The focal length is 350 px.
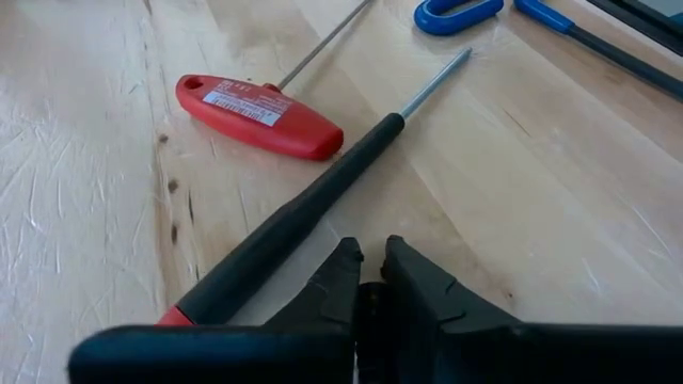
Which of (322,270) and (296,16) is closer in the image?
(322,270)

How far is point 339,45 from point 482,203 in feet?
0.268

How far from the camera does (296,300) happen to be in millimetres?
66

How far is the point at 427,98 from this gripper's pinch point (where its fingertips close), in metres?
0.055

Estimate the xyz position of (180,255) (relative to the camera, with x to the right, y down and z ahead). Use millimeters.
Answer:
(-42, 16, 90)

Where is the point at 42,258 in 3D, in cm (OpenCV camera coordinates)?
(-8.1, 1.7, 9.2)

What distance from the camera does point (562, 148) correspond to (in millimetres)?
102

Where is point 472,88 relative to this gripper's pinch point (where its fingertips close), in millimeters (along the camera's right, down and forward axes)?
(34, -56, 9)

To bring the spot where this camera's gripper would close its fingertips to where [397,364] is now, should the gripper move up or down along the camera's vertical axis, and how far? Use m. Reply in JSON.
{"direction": "down", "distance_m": 0.021}

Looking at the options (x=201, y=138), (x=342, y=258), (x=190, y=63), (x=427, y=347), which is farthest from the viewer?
(x=190, y=63)

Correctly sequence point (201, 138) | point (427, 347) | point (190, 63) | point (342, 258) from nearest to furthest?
point (427, 347), point (342, 258), point (201, 138), point (190, 63)

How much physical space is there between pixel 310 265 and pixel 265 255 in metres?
0.012

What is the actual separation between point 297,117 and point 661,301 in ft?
0.339

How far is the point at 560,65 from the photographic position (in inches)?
4.79

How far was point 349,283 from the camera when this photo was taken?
2.91 inches

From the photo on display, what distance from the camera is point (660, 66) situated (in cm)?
11.8

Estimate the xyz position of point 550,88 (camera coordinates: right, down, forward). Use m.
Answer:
(0.070, -0.036, 0.116)

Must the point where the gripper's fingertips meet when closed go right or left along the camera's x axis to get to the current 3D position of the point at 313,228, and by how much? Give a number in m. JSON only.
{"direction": "left", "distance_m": 0.018}

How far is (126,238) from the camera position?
93 millimetres

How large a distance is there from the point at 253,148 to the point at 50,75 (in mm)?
96

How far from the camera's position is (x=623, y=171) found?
9.7 centimetres

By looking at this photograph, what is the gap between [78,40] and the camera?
144 mm

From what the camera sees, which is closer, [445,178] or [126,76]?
[445,178]

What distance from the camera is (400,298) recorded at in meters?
0.079

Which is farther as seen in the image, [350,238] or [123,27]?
[123,27]

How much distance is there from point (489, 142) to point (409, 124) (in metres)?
0.025

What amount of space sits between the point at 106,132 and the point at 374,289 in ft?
0.328
